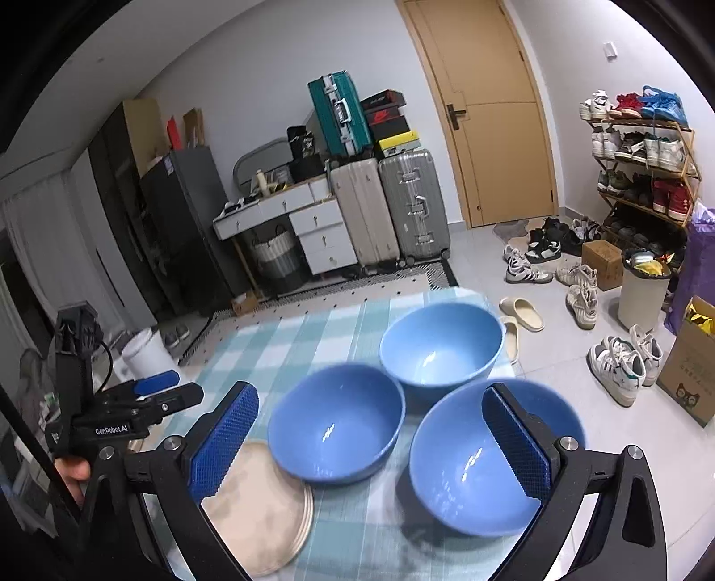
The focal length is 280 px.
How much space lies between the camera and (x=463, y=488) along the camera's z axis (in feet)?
0.854

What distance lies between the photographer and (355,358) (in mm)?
555

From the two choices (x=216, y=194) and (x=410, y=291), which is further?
(x=216, y=194)

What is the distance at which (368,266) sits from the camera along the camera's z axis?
2.128 meters

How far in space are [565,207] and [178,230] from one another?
3703 millimetres

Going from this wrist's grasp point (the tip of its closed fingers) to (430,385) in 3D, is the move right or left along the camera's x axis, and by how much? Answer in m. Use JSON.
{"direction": "right", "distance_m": 0.073}

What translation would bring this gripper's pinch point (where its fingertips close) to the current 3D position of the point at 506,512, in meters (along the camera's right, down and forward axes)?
(0.151, 0.192, 0.084)

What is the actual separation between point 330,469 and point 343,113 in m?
2.004

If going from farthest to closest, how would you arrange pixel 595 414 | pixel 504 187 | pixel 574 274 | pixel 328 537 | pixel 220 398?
1. pixel 504 187
2. pixel 574 274
3. pixel 595 414
4. pixel 220 398
5. pixel 328 537

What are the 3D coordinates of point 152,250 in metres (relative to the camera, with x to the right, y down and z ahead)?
(-2.316, -0.607, 2.174)

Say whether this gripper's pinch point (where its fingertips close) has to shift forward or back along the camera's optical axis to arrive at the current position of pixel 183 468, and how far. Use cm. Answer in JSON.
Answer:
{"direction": "back", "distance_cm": 7.1}

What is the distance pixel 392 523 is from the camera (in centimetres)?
25.9

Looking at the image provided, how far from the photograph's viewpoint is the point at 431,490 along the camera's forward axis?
23.8cm

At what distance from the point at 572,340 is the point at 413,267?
49.58 inches

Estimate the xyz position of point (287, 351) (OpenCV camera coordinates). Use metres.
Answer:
(-0.200, 0.105, 0.633)

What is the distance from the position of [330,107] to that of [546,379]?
2.045 metres

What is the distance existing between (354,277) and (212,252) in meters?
1.291

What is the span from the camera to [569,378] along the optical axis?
83.8cm

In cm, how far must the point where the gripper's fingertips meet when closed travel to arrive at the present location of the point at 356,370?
27.4

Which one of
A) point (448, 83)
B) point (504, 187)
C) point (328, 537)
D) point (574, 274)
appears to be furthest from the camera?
point (504, 187)

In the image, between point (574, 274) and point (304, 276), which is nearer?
point (574, 274)

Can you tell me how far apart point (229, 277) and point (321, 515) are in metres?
2.381

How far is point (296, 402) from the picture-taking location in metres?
0.385

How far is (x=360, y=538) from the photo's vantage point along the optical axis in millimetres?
248

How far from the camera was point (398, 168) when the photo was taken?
168.7cm

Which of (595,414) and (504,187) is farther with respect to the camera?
(504,187)

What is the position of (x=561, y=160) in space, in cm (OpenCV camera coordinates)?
(183.9, -142.0, 185.7)
